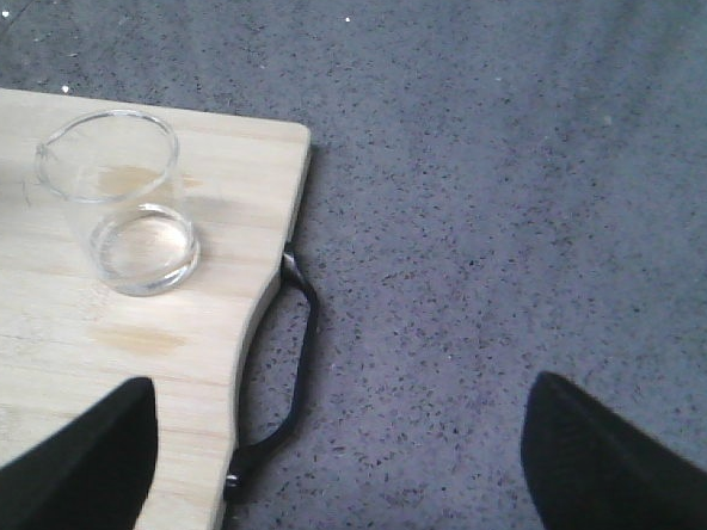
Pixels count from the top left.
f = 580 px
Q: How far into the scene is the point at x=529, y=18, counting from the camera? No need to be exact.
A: approximately 43 centimetres
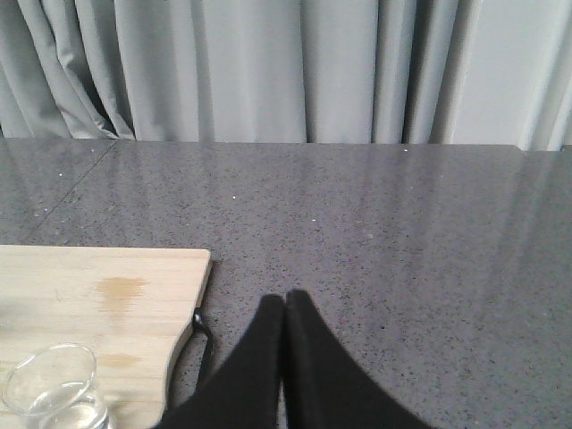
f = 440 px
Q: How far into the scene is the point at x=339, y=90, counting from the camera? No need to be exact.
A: approximately 70 centimetres
